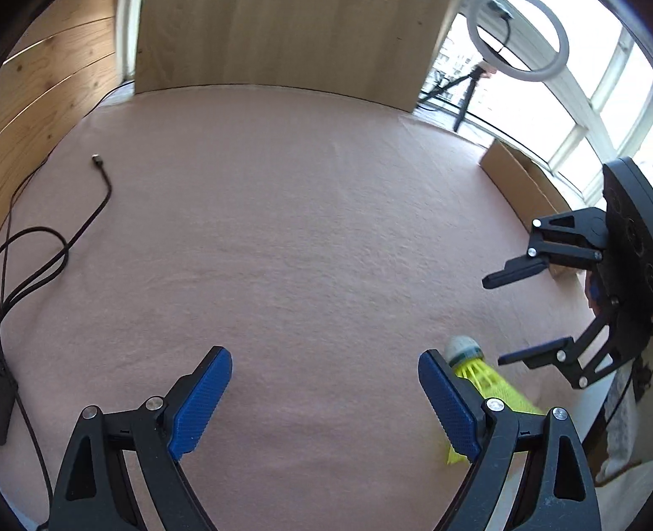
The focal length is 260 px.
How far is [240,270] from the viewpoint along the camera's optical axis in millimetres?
157

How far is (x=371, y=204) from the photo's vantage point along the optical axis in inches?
8.94

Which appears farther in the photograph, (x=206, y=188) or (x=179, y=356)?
(x=206, y=188)

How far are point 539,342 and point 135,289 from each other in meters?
0.350

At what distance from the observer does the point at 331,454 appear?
109 millimetres

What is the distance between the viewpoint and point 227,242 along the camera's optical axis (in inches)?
6.55

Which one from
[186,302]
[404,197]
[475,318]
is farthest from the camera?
[404,197]

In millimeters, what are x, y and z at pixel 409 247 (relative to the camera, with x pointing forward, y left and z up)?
(208, -69, 15)

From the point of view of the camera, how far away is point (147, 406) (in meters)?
0.060

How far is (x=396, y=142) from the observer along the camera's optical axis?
1.077ft

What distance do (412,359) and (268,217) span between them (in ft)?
0.465

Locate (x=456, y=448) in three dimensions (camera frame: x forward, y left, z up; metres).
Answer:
(0.062, -0.044, -0.061)

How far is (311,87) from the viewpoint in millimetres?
391

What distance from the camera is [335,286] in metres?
0.168

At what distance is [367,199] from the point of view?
229 millimetres

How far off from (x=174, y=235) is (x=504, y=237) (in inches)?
13.83

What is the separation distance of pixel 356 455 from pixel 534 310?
0.793ft

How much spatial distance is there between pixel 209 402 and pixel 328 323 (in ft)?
0.281

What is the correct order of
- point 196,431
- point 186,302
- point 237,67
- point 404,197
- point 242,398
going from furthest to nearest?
point 237,67 > point 404,197 > point 186,302 > point 242,398 > point 196,431

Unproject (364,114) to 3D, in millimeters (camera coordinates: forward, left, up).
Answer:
(365, -61, 245)

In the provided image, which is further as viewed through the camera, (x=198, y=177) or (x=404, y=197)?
(x=404, y=197)

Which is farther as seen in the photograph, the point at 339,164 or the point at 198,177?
the point at 339,164

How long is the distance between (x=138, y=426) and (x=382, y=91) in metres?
0.562
